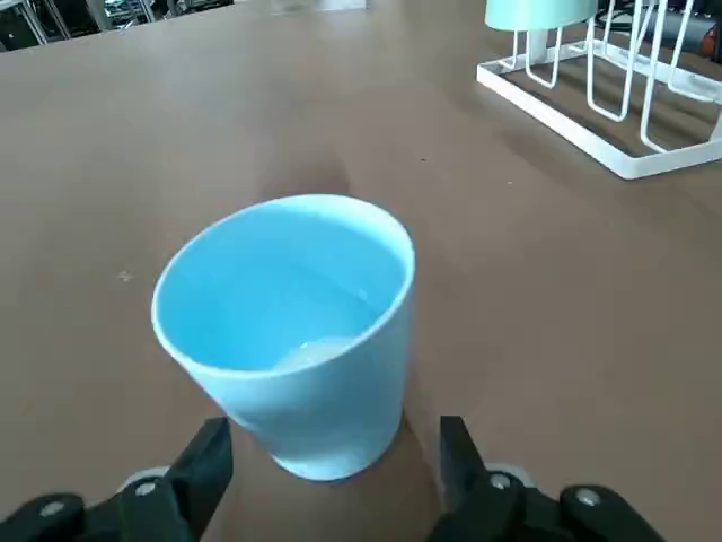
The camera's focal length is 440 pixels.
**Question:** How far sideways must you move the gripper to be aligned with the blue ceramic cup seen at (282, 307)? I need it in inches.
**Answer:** 1 left

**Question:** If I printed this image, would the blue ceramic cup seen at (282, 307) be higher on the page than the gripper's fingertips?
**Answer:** yes

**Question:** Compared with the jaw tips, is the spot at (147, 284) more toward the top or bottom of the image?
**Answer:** top

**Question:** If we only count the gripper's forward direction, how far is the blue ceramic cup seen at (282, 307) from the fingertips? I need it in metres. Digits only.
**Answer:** 0.03

